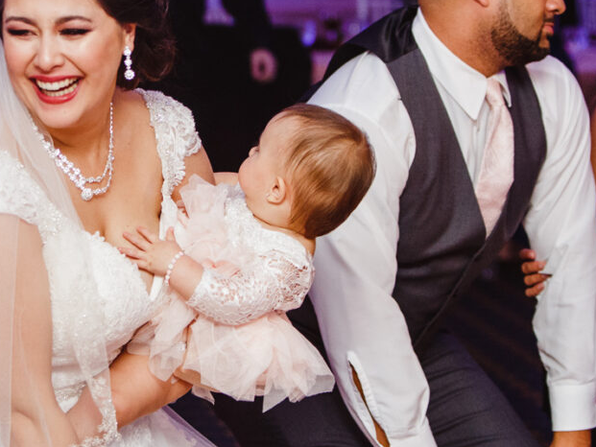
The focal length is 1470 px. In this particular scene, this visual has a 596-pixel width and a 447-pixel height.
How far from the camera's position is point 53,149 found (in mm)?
2102

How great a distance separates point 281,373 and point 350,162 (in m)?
0.32

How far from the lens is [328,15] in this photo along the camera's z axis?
777 centimetres

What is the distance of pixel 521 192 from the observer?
8.74 feet

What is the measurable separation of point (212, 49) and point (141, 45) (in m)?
3.97

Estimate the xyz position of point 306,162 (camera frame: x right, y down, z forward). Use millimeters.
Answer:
(12, -88, 2132)

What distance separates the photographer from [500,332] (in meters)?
5.73

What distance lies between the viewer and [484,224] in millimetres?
2577

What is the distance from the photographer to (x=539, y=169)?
269cm

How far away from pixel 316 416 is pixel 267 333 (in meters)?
0.44

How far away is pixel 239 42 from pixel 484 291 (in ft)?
5.03

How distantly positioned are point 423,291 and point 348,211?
0.44 meters

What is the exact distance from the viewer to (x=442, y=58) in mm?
2555

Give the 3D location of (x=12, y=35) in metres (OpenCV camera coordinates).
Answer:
(-0.39, -0.26, 2.01)

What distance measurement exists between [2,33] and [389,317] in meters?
0.81

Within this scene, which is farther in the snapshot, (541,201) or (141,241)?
(541,201)

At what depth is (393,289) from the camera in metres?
2.55

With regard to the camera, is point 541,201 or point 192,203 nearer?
point 192,203

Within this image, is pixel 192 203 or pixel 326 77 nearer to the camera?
pixel 192 203

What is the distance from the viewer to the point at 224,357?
2.12 metres

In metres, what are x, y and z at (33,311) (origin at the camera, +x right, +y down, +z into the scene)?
(-0.34, 0.11, 1.88)
